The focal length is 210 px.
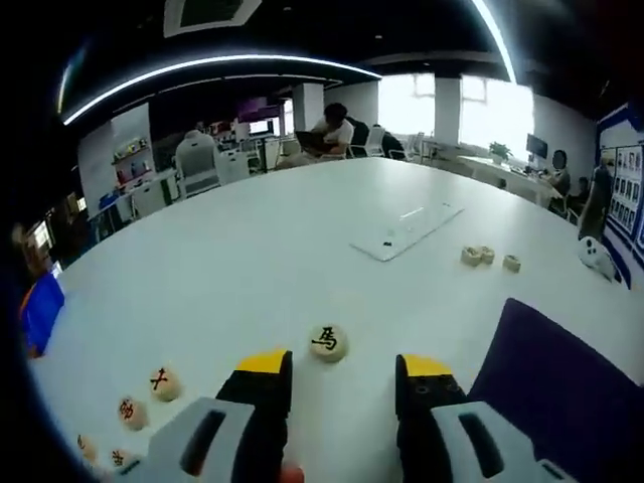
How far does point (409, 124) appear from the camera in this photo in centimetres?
405.9

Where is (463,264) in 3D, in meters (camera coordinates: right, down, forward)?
(0.150, 0.006, 0.222)

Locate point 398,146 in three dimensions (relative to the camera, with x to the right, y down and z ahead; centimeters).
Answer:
(114.5, -209.4, 344.3)

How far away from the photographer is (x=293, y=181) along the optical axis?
541mm

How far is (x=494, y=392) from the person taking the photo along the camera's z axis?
9.4cm

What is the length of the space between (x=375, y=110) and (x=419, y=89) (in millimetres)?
1341

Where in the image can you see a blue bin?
[40,312]

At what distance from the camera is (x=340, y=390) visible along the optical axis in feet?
0.375

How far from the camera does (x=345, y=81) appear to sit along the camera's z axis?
4.381m

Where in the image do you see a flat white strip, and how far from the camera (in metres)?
[409,231], 0.288 metres

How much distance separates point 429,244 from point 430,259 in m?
0.037

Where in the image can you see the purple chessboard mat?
(564, 373)

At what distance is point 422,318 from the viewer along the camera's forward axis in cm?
16.1

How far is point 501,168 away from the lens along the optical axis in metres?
1.510

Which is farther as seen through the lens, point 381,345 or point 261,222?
point 261,222

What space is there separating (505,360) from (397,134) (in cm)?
536.7

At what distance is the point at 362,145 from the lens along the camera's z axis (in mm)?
2984

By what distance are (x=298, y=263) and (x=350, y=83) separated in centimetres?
655.0

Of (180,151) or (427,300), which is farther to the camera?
(180,151)

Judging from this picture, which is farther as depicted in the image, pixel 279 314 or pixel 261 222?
pixel 261 222
